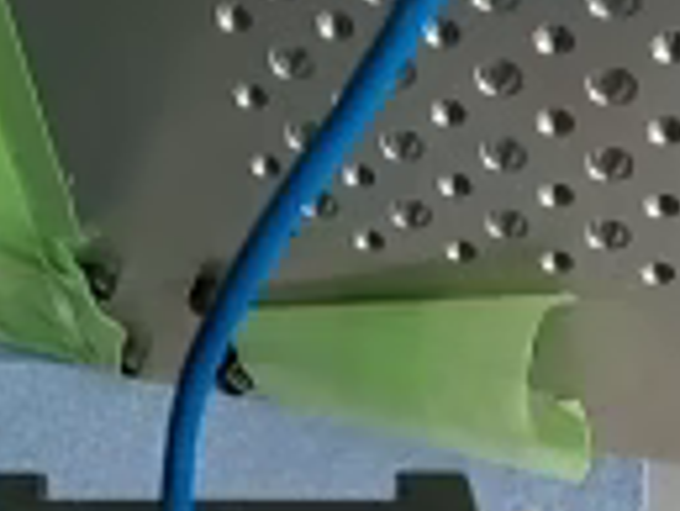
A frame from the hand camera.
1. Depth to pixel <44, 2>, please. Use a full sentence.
Pixel <44, 2> is at a depth of 0.319 metres.
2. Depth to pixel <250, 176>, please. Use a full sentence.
Pixel <250, 176> is at a depth of 0.342 metres.
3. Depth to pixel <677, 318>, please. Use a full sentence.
Pixel <677, 318> is at a depth of 0.344 metres.
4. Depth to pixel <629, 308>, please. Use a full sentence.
Pixel <629, 308> is at a depth of 0.345 metres.
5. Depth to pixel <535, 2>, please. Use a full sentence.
Pixel <535, 2> is at a depth of 0.288 metres.
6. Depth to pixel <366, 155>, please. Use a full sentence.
Pixel <366, 155> is at a depth of 0.329 metres.
